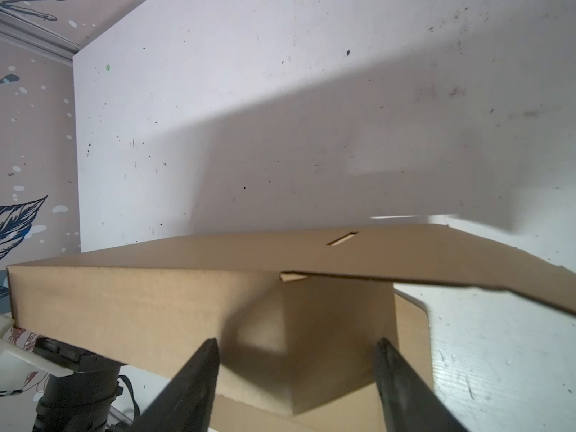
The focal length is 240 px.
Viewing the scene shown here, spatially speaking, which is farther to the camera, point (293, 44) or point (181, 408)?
point (293, 44)

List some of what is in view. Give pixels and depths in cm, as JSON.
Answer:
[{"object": "long wall", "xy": [139, 306], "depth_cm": 12.4}, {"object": "bare desk", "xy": [289, 112], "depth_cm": 27.5}]

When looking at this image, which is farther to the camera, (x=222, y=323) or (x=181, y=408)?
(x=222, y=323)

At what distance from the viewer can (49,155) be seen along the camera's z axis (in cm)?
57.4

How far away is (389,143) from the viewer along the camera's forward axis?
221mm

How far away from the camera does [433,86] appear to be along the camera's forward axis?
0.20m

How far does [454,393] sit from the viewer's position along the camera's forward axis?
203 mm

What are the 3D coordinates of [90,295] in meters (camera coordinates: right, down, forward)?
(-0.116, 0.044, 0.148)

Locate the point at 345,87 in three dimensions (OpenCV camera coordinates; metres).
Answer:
(0.058, -0.121, 0.240)

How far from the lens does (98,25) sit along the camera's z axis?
0.52m

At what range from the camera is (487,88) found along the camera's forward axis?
0.598 feet

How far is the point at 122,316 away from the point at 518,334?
0.884ft

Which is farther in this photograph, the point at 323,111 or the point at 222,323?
the point at 323,111

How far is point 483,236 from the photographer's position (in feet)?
0.62

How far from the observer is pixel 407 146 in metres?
0.21

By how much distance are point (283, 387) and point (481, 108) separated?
8.98 inches

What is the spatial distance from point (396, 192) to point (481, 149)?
7.0cm

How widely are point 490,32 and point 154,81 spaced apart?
443 mm
